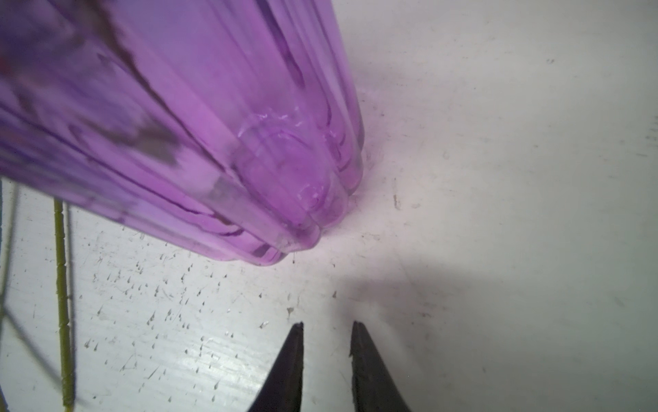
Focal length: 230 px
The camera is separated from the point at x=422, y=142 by 14 cm.
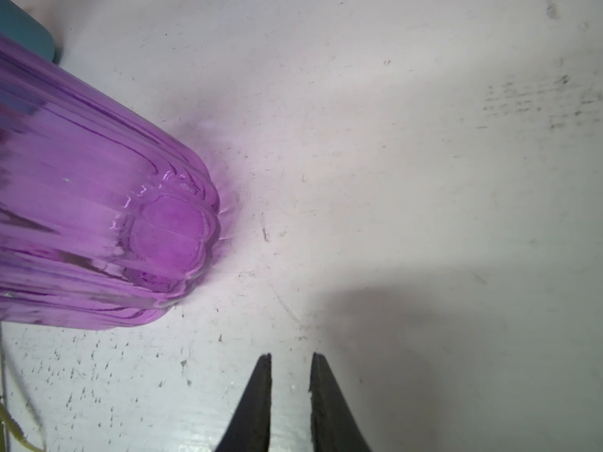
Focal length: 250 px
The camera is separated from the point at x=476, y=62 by 14 cm.
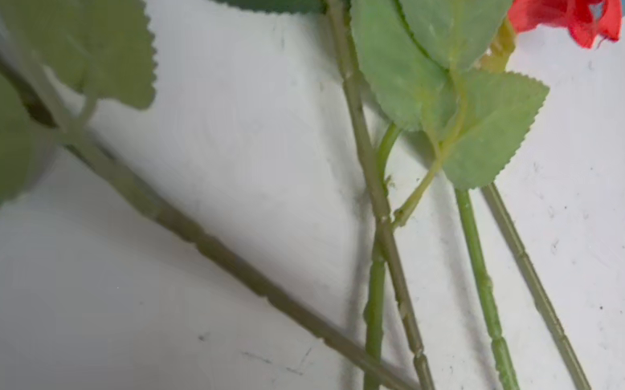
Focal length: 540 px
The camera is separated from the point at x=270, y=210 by 14 cm.
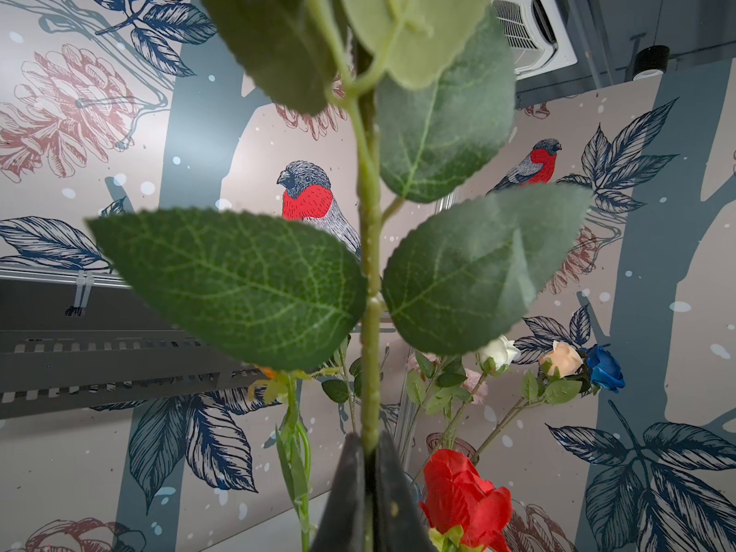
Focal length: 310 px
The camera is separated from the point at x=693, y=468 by 51 cm.
